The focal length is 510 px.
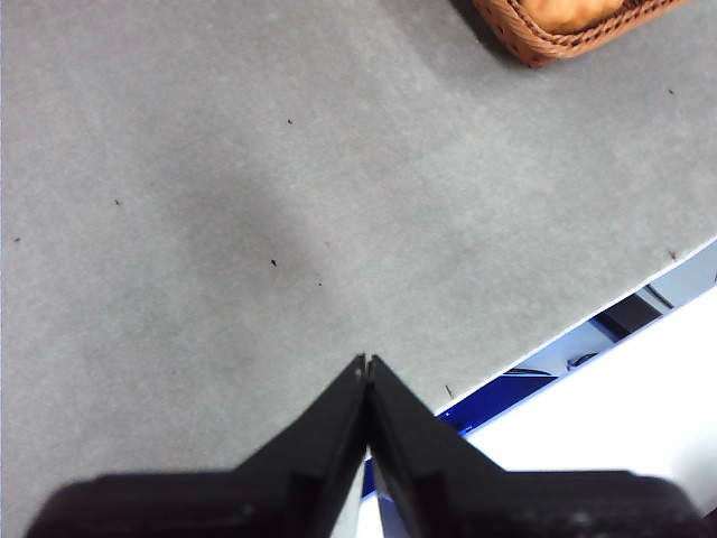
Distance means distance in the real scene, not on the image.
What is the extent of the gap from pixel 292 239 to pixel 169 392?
13.6 centimetres

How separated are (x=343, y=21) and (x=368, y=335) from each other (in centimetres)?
27.6

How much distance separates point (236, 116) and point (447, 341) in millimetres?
242

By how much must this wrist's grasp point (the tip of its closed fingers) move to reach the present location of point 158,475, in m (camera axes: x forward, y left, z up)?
(-0.076, 0.023, 0.004)

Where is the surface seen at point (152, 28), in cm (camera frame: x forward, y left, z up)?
(42.7, 17.8, 20.1)

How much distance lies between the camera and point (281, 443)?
3.43 inches

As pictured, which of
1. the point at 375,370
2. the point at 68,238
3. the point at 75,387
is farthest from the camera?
the point at 68,238

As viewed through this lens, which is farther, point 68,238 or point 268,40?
point 268,40

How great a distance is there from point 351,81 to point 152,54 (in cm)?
16.3

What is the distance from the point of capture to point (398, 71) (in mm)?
433

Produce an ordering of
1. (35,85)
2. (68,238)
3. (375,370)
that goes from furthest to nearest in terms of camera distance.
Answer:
(35,85), (68,238), (375,370)

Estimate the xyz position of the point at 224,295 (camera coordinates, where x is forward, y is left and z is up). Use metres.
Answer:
(0.365, 0.102, -0.018)

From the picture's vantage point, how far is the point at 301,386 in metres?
0.35

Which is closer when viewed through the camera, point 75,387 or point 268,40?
point 75,387

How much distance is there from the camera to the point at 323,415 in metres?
0.10

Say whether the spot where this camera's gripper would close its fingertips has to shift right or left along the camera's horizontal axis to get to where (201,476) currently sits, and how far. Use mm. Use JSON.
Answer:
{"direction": "left", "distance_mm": 18}

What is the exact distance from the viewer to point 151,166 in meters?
0.39

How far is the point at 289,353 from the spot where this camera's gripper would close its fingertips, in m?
0.23

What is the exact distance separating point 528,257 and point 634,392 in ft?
0.52

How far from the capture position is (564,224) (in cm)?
40.4

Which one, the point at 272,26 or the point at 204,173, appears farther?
the point at 272,26

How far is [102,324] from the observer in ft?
1.16

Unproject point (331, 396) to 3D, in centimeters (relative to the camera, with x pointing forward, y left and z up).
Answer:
(10.5, 0.7, -2.6)

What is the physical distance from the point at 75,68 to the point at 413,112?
0.900 ft

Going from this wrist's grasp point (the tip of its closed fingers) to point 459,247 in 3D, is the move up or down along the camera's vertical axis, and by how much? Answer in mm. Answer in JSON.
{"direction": "up", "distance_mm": 44}

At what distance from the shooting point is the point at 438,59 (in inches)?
17.33

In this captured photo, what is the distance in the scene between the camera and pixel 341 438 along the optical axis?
0.09m
